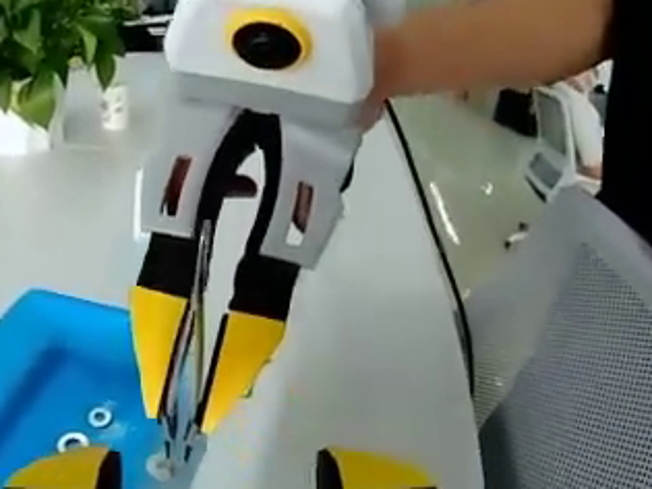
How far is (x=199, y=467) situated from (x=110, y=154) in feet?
1.721

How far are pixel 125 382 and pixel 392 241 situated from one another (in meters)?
0.327

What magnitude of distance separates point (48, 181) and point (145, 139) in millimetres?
207

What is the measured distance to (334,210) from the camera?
0.168m

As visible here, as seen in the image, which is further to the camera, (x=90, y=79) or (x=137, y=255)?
(x=90, y=79)

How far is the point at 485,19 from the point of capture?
0.260 meters

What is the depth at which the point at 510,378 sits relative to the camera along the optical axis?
0.326 meters

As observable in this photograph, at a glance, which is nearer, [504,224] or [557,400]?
[557,400]

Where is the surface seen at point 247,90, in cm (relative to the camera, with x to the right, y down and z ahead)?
(-2.8, -5.9, 15.8)

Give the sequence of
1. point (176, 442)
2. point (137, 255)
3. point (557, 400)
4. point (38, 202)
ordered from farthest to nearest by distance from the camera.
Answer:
point (38, 202), point (137, 255), point (557, 400), point (176, 442)

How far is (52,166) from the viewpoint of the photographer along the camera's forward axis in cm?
53.8

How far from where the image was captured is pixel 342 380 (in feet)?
1.009

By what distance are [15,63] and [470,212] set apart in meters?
2.510

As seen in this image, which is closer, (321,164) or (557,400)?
(321,164)

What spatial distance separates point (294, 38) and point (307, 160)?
5.4 centimetres

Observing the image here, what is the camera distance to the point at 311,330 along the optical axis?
348 mm

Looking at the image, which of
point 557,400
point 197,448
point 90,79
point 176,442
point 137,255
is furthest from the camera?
point 90,79

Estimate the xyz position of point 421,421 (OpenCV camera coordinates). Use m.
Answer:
(0.073, 0.122, 0.288)

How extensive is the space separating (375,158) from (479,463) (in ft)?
1.824

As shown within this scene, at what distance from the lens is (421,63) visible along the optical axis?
0.822 ft

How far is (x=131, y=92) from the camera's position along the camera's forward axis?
956 millimetres

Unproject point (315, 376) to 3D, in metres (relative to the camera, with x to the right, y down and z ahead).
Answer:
(-0.005, 0.094, 0.306)

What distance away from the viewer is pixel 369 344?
0.344 m
